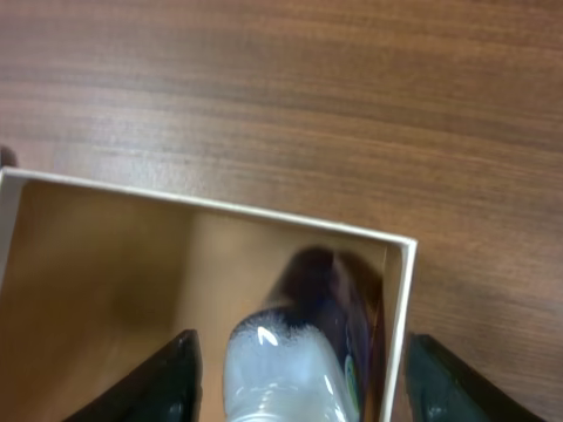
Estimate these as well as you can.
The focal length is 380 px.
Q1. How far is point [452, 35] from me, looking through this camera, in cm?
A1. 24.7 centimetres

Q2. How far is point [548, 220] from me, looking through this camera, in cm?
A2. 22.5 centimetres

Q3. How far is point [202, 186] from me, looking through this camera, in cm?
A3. 27.1 centimetres

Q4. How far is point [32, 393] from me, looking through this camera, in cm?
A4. 21.5 centimetres

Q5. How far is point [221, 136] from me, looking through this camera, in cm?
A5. 27.1 centimetres

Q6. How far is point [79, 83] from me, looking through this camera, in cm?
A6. 29.7 centimetres

